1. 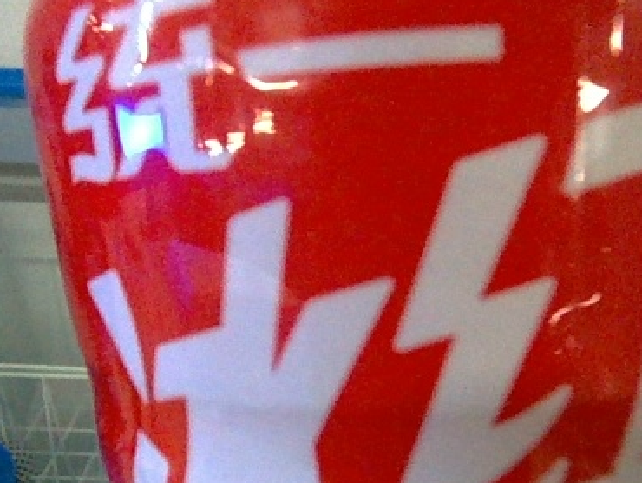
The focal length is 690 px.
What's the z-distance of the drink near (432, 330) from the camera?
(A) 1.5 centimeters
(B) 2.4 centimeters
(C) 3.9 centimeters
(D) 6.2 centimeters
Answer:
(D)
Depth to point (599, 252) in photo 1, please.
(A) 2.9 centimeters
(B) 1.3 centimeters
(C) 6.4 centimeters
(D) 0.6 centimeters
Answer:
(C)
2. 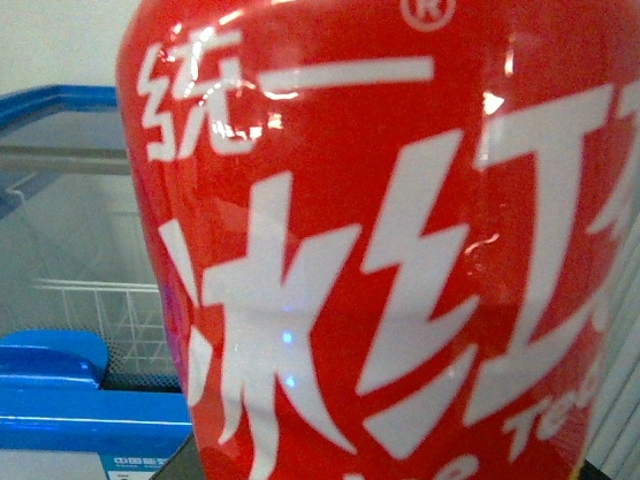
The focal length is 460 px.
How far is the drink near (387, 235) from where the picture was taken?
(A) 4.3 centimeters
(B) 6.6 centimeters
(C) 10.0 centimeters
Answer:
(B)
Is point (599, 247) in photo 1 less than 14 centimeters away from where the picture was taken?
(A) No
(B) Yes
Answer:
(B)
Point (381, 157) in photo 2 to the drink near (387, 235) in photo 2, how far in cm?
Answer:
1.1 centimeters
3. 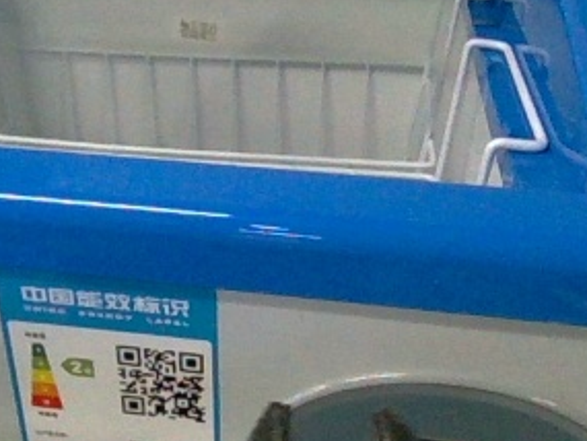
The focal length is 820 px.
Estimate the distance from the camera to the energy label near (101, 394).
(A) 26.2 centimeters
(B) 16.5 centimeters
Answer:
(A)
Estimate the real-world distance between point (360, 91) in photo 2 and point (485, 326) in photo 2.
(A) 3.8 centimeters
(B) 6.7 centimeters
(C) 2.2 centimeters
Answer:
(A)
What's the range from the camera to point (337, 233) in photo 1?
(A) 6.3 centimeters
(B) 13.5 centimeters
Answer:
(A)
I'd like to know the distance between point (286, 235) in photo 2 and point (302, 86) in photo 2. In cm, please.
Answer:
2.1 centimeters
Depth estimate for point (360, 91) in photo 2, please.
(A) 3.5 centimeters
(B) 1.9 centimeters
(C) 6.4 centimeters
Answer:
(C)
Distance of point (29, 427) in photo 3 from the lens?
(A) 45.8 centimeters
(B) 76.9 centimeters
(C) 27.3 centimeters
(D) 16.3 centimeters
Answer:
(C)
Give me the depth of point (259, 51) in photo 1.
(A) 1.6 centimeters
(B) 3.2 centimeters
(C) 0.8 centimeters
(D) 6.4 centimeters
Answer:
(D)
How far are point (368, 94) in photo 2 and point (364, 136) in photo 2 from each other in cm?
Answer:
0.6 centimeters
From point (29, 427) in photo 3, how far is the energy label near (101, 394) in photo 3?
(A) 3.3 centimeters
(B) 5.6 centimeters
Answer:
(A)
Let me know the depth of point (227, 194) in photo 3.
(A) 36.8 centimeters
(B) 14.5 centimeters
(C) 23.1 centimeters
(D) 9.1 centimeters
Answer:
(C)
